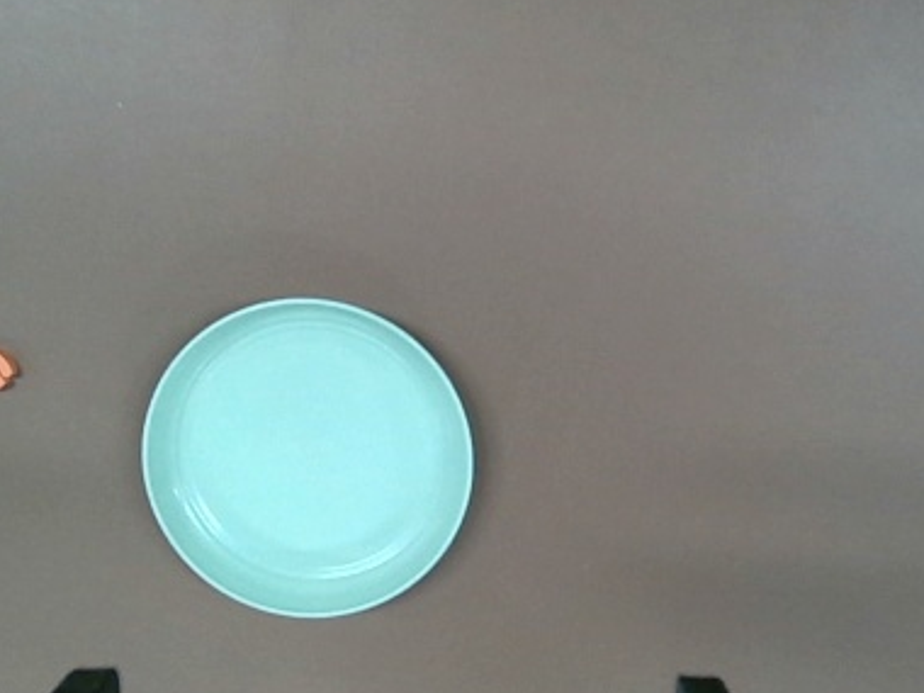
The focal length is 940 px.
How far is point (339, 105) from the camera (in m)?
0.553
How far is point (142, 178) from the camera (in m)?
0.562
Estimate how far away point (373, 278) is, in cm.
57.0
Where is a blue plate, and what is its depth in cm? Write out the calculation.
Location: (307, 441)
Edge pixels: (144, 458), (470, 458)
Apparent size = 470 - 144 = 326 px
Physical size ~ 19.6 cm
Distance = focal length * physical size / apparent size = 940 * 19.6 / 326 = 56.5 cm
